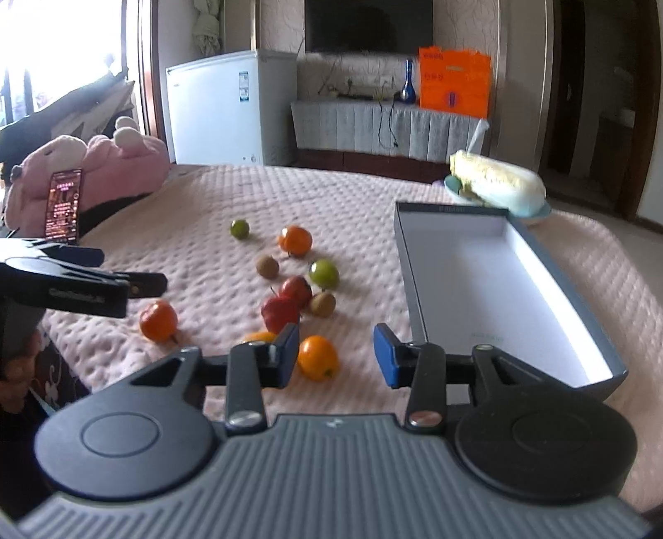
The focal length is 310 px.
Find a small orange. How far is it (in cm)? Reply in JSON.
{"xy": [317, 358], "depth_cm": 21.3}
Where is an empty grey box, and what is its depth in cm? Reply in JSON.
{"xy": [489, 290], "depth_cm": 31.0}
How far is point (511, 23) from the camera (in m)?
1.367
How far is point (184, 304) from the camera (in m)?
0.295
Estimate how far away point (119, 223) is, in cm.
45.3
